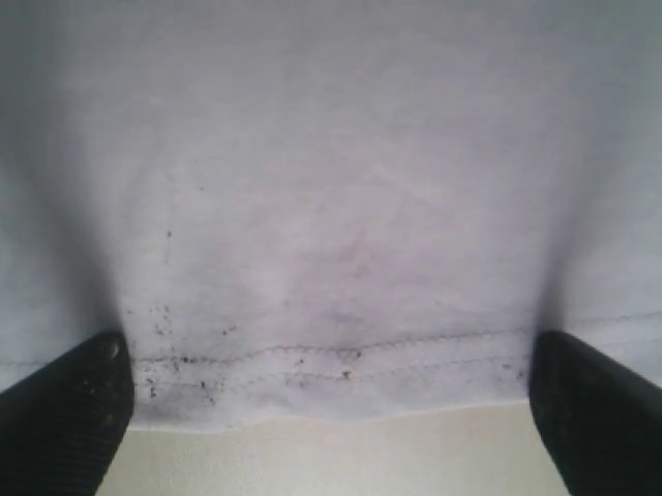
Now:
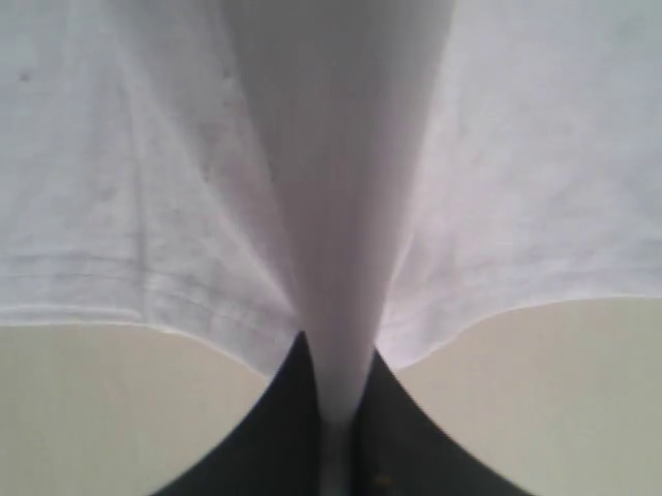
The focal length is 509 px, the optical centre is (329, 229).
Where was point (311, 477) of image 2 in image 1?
on the gripper
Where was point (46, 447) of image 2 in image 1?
out of view
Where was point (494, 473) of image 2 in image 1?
on the gripper
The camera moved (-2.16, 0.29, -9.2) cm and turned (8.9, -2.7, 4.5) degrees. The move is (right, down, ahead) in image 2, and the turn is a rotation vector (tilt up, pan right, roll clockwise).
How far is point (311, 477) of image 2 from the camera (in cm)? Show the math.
In image 1: it moves with the camera, so can't triangulate
Depth by eye ≈ 6.7 cm
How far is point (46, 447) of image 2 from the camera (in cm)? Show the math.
In image 1: out of view, so can't triangulate
Depth by eye ≈ 23.1 cm
